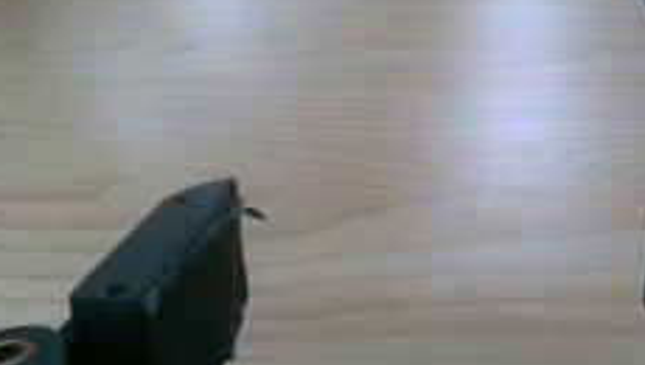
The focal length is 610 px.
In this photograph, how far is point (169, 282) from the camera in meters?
0.074

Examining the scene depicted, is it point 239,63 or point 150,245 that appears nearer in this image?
point 150,245

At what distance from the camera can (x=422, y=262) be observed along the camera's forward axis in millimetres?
172

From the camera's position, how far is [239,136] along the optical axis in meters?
0.230

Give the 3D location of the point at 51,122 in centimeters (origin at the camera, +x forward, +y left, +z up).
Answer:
(25.1, 10.4, 2.4)

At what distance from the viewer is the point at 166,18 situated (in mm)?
321

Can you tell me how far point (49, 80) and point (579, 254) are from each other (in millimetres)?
231

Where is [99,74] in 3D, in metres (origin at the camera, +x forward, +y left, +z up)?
(0.279, 0.096, 0.047)

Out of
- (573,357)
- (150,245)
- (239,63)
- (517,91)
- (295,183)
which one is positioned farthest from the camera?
(239,63)

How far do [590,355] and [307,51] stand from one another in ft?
0.606

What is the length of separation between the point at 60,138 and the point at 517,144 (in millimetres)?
169

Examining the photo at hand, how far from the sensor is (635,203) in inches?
7.11

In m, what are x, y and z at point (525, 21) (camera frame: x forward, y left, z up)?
(0.284, -0.098, 0.078)

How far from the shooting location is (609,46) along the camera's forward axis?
0.257 metres

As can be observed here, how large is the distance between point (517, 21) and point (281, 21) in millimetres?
115

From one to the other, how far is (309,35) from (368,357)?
18.1 centimetres

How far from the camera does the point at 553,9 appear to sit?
0.290 m

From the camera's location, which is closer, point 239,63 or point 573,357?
point 573,357

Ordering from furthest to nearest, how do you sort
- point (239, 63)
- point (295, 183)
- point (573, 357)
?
point (239, 63) → point (295, 183) → point (573, 357)

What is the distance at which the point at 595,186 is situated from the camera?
7.39 inches

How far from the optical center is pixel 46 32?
31.9cm

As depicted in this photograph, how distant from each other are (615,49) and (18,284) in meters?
0.243

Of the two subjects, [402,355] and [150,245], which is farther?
[402,355]
